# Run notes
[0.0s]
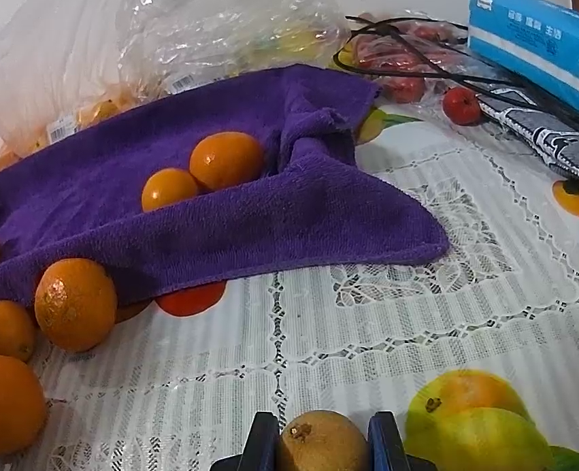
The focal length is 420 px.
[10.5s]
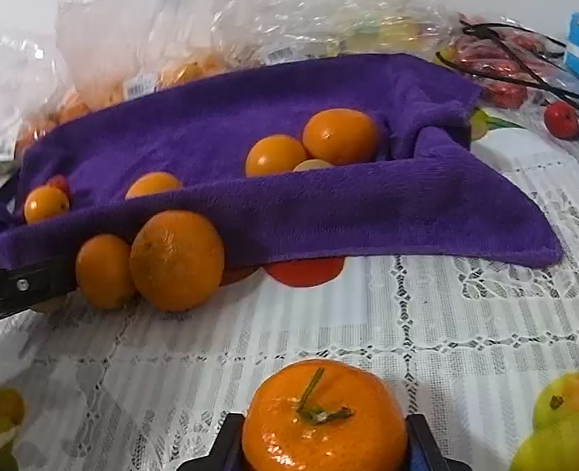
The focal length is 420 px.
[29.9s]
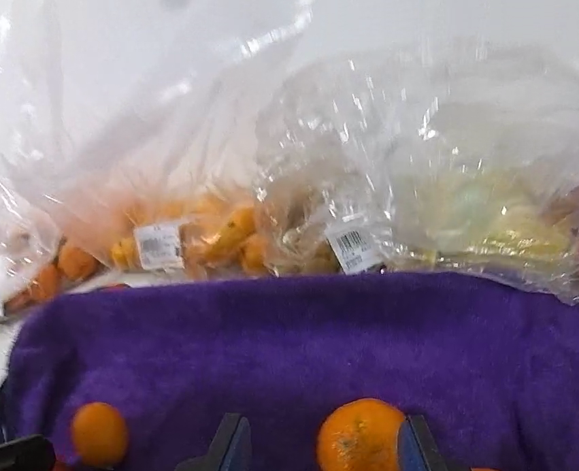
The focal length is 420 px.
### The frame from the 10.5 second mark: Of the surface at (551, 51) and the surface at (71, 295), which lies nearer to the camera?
the surface at (71, 295)

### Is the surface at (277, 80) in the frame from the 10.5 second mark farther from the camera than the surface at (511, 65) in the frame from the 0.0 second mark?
yes

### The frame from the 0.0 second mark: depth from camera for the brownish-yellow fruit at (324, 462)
~3.6in

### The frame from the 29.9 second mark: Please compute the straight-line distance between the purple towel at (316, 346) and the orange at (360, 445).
~3.6in

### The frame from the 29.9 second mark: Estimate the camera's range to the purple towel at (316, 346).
~9.4in

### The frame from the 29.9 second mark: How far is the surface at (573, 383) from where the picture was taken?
~5.9in

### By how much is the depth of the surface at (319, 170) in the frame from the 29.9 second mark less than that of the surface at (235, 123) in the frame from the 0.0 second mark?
3.6in

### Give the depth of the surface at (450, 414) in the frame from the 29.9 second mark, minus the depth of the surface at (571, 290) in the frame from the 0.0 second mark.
1.6in

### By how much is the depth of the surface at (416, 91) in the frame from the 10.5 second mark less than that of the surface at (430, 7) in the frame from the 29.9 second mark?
3.1in

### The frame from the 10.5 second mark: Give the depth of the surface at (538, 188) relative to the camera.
~7.9in

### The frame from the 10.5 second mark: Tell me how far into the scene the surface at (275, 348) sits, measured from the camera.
~6.0in

